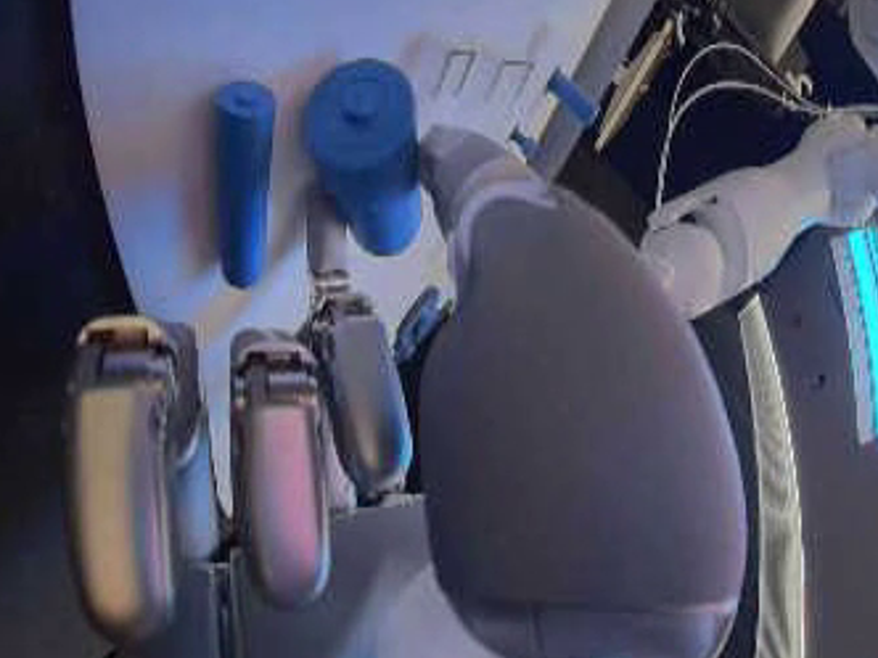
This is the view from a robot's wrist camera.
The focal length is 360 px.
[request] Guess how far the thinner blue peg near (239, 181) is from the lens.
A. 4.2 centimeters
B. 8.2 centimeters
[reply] B. 8.2 centimeters
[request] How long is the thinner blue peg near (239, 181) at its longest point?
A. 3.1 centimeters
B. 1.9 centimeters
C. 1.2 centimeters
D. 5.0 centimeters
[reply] D. 5.0 centimeters
